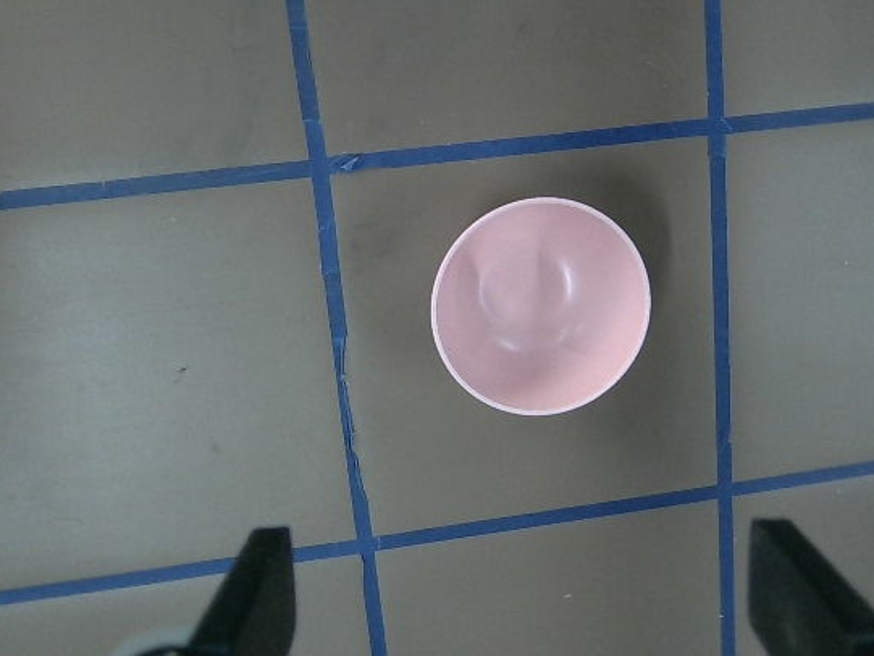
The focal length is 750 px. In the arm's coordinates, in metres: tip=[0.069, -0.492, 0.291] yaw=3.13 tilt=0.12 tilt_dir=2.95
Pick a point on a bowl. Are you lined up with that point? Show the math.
Bowl: at (542, 291)
Where the gripper would land: (436, 327)
Error right in the image ~ 0.067 m
Error up in the image ~ 0.009 m
Image right, in the arm's axes = (cos(yaw), sin(yaw)) = (cos(3.13), sin(3.13)) = (-1.000, 0.012)
Image up, in the arm's axes = (-sin(yaw), cos(yaw)) = (-0.012, -1.000)
Move = error right * image right + error up * image up = 0.067 * (-1.000, 0.012) + 0.009 * (-0.012, -1.000) = (-0.067, -0.008) m
Target = tip + move = (0.069, -0.492) + (-0.067, -0.008) = (0.002, -0.500) m
Distance to move = sqrt((-0.067)**2 + (-0.008)**2) = 0.067 m
Lined up (within 0.02 m)? 0.067 >= 0.02, so no
